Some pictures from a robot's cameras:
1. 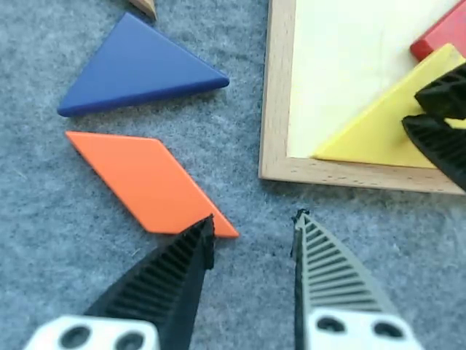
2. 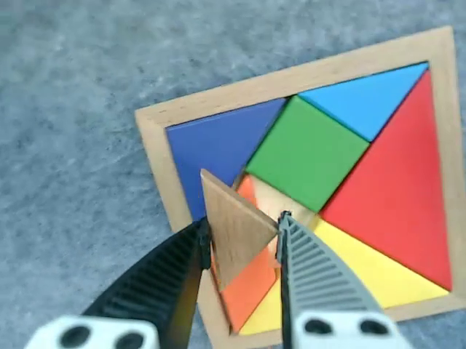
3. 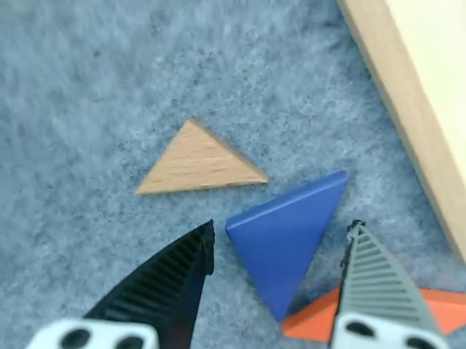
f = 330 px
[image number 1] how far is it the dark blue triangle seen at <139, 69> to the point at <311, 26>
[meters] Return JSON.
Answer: {"result_m": 0.073}
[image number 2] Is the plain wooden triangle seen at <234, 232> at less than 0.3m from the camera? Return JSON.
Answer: {"result": true}
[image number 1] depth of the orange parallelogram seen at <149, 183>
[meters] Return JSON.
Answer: {"result_m": 0.122}
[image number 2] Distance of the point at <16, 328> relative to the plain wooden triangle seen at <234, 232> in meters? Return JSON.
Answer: {"result_m": 0.133}
